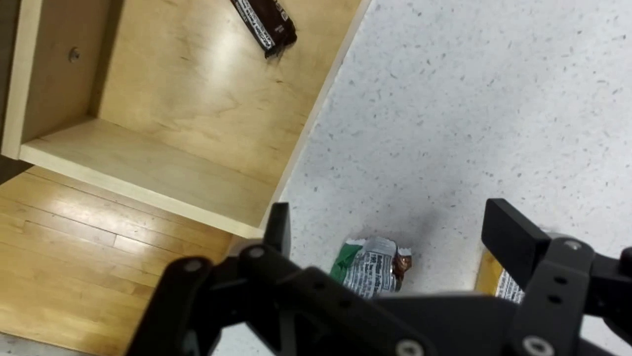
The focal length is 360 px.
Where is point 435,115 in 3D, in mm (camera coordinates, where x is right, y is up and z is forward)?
(65, 35, 202)

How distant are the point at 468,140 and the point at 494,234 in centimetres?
7.4

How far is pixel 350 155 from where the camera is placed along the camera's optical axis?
0.687 feet

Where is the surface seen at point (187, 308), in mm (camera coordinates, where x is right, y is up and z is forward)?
(-33, -33, 91)

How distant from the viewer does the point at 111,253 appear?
4.006 feet

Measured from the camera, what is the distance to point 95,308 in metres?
1.315

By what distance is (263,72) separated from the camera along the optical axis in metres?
0.339

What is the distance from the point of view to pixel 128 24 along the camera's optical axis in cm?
31.7

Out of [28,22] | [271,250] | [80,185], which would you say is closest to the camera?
[271,250]

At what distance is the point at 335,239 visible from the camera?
0.231 metres

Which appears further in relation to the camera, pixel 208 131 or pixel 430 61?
pixel 208 131

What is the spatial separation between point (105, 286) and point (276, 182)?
1198 mm

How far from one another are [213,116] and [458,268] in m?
0.256

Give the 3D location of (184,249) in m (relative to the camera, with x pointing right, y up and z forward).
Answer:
(-0.454, -0.241, 1.227)

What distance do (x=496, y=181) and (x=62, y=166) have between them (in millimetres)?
304

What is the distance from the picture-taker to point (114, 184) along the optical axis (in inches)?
11.04

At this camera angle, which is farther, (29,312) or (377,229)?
(29,312)

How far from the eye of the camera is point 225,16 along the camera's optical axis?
12.54 inches

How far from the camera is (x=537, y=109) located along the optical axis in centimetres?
20.2

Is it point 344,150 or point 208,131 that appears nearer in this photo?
point 344,150

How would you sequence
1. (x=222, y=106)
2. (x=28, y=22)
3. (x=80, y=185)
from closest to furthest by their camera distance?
(x=28, y=22) < (x=222, y=106) < (x=80, y=185)

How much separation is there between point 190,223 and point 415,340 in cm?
120.2

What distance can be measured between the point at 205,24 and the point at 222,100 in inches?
2.65
